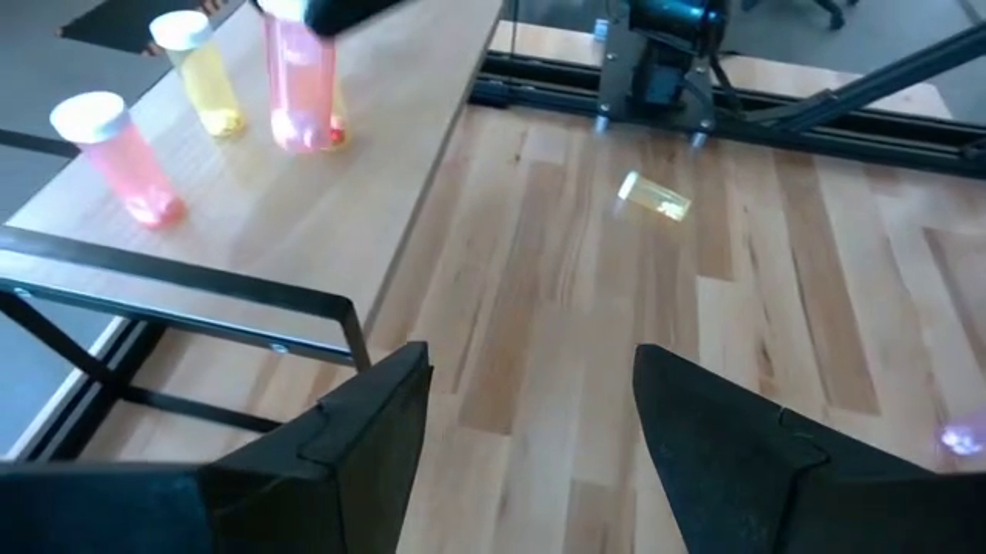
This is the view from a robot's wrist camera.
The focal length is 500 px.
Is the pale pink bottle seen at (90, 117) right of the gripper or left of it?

left

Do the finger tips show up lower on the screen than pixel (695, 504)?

no

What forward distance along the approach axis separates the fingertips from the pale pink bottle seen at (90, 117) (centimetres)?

12.0 centimetres

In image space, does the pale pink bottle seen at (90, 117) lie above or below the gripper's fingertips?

above

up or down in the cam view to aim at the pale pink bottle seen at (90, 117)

up

